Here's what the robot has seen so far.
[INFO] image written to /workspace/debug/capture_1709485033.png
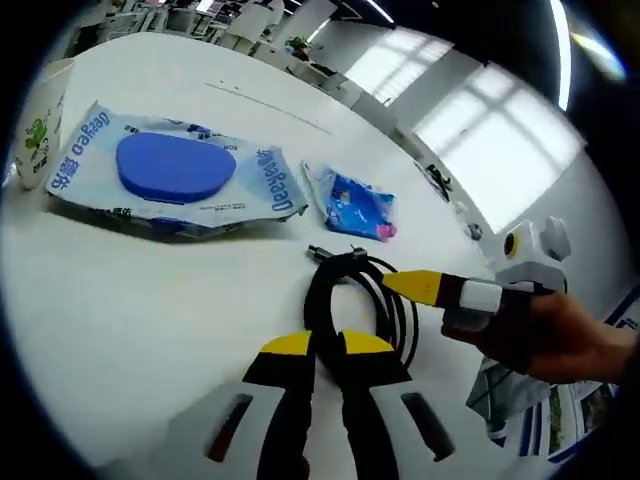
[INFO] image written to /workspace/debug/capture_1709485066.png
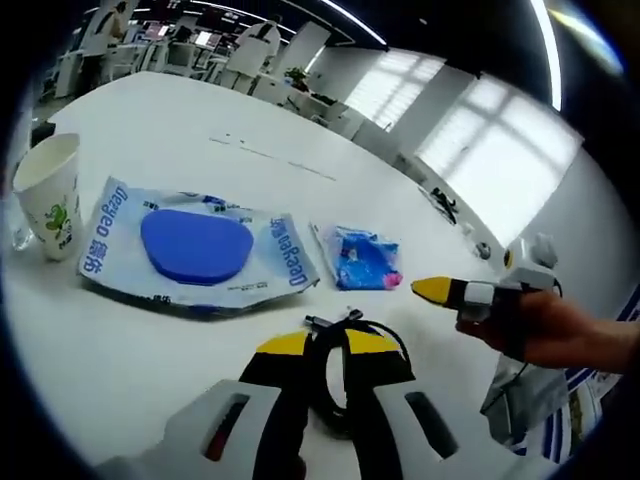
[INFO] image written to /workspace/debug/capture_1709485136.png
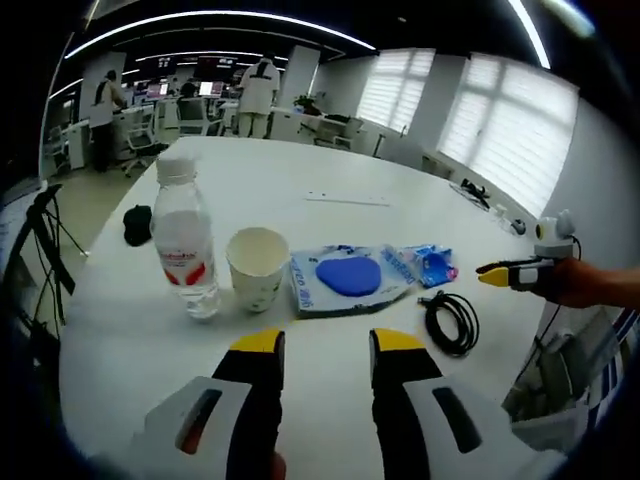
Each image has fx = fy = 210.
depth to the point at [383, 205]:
60.7 centimetres
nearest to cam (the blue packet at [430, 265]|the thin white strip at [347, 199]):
the blue packet
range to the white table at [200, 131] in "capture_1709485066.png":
30.7 centimetres
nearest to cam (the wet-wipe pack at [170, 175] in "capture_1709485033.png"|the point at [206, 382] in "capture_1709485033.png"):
the point at [206, 382] in "capture_1709485033.png"
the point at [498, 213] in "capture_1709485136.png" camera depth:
133.5 centimetres
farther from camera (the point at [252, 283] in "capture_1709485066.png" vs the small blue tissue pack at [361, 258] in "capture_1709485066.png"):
the small blue tissue pack at [361, 258] in "capture_1709485066.png"
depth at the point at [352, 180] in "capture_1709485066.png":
55.2 centimetres
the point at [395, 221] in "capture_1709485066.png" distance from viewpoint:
51.9 centimetres
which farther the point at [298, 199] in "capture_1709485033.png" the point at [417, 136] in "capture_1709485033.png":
the point at [417, 136] in "capture_1709485033.png"
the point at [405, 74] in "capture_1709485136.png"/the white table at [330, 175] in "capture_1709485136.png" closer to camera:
the white table at [330, 175] in "capture_1709485136.png"
